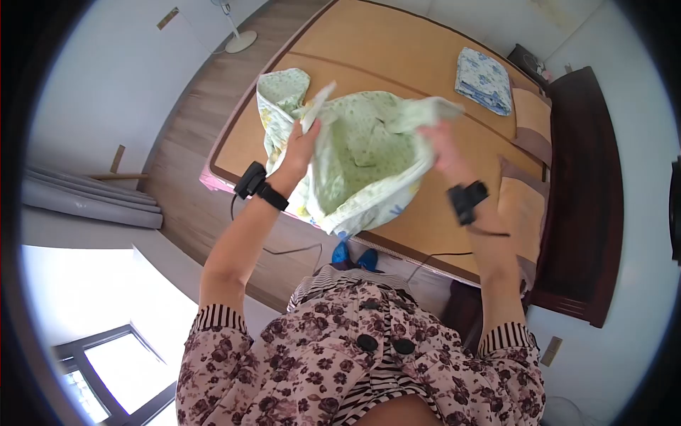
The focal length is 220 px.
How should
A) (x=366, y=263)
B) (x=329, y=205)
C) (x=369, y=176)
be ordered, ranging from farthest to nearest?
(x=366, y=263) > (x=369, y=176) > (x=329, y=205)

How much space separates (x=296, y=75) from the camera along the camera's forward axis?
104.6 cm

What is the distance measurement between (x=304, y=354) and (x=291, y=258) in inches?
50.72

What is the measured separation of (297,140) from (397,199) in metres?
0.372

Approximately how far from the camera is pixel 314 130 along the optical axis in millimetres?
380

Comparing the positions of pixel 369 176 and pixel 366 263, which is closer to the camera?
pixel 369 176

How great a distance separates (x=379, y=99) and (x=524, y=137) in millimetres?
1007

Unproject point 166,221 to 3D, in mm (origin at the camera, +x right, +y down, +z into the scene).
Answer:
(-1683, 94, 1420)

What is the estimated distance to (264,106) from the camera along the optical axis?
3.276 feet

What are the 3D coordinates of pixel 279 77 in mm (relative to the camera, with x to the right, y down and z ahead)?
(-436, -777, 1048)

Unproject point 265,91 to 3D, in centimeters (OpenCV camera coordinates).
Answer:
(-52.7, -70.8, 107.0)

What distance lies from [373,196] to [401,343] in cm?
42.7

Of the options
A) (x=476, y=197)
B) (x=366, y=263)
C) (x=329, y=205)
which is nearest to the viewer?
(x=476, y=197)

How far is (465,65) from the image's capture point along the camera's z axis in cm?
101.9

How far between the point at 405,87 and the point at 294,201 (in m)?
0.860

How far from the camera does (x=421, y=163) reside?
0.406 metres

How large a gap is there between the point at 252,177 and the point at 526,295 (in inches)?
57.51

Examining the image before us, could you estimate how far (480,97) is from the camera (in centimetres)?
104.2

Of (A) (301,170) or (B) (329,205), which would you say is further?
(B) (329,205)

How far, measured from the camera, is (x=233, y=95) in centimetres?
177.5

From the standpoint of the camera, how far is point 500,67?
0.990m

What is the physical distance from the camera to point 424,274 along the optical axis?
1439 mm
